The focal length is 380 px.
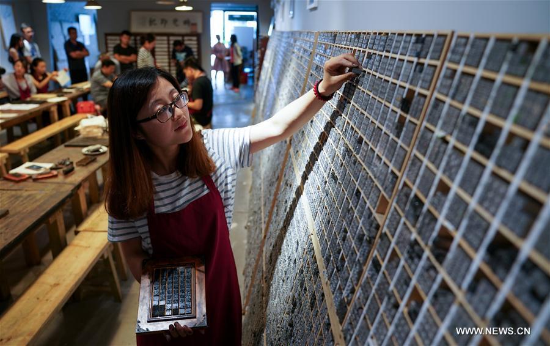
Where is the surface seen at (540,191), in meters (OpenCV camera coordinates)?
(0.29, 0.02, 0.42)

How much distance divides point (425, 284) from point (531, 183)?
0.23 metres

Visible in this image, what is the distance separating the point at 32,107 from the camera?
6.26 meters

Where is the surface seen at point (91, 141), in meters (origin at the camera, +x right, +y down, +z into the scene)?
(-2.21, -0.38, 4.61)

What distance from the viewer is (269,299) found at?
180 centimetres

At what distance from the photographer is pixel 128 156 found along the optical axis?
1.48 metres

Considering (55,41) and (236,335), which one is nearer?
(236,335)

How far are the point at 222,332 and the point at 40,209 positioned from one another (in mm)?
1859

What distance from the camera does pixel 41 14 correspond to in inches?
462

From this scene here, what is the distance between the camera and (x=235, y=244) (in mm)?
4059

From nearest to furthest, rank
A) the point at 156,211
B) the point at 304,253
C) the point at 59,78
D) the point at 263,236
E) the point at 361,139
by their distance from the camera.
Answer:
the point at 361,139 < the point at 304,253 < the point at 156,211 < the point at 263,236 < the point at 59,78

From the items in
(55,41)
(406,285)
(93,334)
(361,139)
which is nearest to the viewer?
(406,285)

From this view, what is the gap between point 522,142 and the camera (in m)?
0.47

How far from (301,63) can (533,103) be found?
1.99m

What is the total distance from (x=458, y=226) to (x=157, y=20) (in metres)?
13.1

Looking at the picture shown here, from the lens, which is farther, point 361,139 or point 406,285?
point 361,139

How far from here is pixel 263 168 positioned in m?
3.43

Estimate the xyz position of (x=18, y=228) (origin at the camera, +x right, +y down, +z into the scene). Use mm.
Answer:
(-1688, 364, 2525)

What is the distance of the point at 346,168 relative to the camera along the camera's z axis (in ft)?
3.46

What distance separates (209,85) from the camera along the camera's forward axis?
216 inches

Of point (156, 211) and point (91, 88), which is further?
point (91, 88)

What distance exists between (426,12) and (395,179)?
0.90 metres

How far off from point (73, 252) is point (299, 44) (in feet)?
7.47
